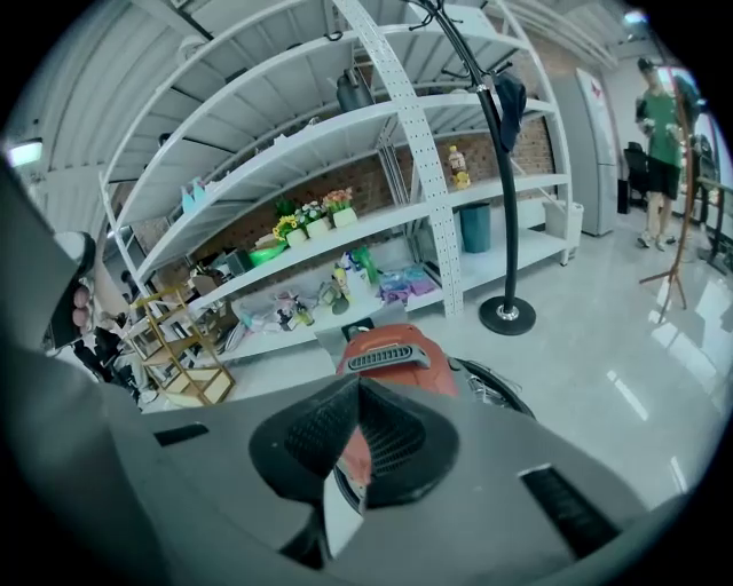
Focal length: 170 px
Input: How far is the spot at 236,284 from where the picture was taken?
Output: roughly 30.4 inches
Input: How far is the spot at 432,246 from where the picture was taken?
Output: roughly 51.5 inches
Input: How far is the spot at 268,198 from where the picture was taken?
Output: roughly 42.9 inches
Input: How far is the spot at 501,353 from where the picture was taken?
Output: roughly 23.8 inches
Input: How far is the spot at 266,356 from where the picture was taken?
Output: roughly 46.6 inches
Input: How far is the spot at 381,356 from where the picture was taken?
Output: roughly 10.4 inches
